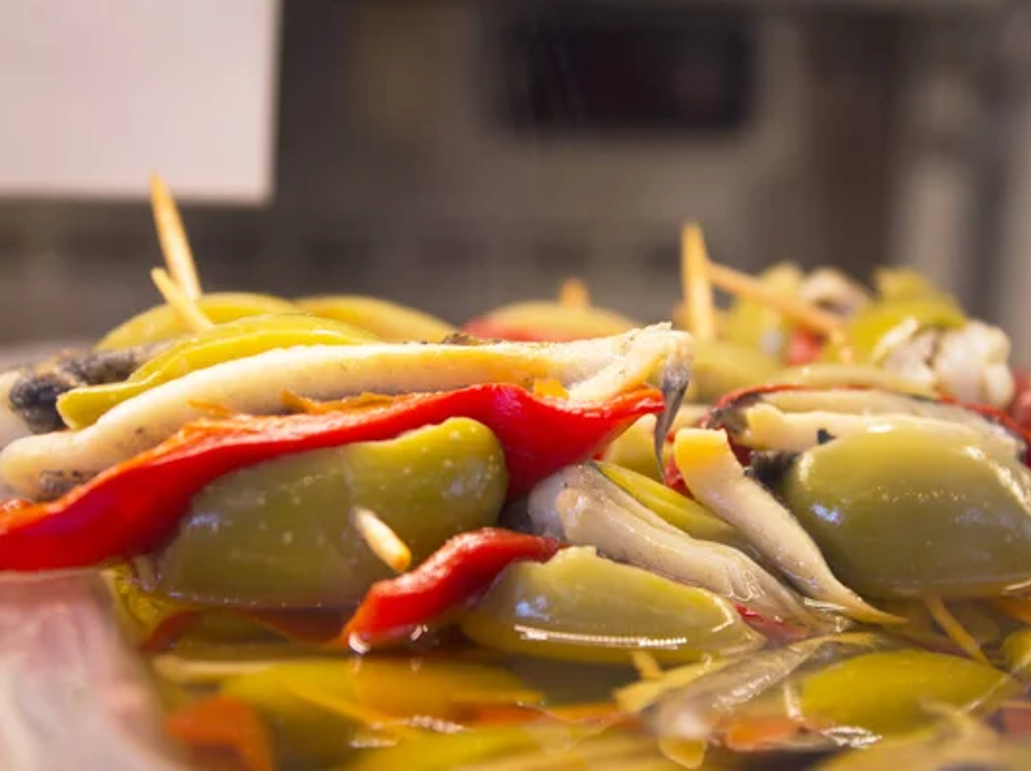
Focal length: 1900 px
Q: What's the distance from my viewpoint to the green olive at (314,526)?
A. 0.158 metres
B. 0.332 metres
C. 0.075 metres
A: A
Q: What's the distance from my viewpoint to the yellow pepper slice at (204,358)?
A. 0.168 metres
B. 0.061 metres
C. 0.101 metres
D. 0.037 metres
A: A
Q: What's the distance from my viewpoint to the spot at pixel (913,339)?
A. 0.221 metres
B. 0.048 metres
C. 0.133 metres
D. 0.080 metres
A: A
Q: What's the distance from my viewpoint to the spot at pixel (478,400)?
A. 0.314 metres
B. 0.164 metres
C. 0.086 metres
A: B
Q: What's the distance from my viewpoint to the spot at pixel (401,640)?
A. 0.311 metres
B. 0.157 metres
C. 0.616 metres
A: B
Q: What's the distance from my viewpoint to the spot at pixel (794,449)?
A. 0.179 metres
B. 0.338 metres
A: A
